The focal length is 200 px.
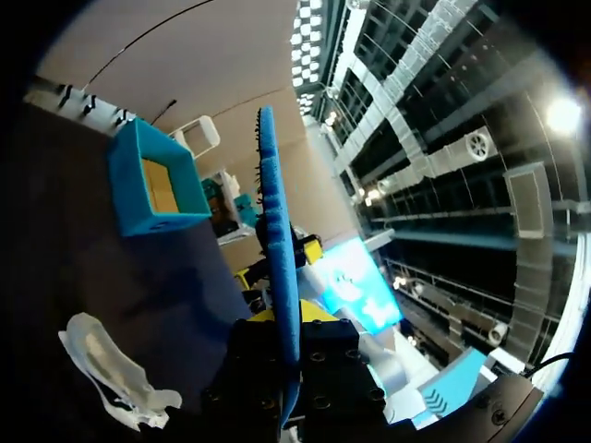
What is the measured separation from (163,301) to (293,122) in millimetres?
2628

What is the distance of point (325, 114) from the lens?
661.9cm

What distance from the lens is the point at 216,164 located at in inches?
98.55

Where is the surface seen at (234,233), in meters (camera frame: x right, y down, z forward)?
(-0.644, 0.083, 2.048)

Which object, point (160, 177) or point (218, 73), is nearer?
point (160, 177)

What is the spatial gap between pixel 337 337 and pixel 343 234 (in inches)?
95.50

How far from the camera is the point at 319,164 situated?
2.613 metres

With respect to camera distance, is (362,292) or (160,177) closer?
(160,177)

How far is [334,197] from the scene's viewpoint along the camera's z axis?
252.5 centimetres

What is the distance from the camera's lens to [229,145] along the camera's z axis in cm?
238.6

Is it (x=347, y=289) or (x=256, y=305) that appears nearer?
(x=256, y=305)

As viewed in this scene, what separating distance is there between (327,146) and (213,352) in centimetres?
777.7

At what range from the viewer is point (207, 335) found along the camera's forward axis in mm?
550

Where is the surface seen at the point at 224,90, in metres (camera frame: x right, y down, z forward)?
(-0.763, -1.503, 1.689)

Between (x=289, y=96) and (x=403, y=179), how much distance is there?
4.165 m

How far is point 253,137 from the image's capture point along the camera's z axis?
242.6 centimetres

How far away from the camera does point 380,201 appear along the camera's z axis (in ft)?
22.170

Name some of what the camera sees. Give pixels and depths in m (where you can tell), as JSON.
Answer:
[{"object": "insole", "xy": [275, 249], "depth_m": 0.068}, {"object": "sneaker", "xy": [111, 369]}]
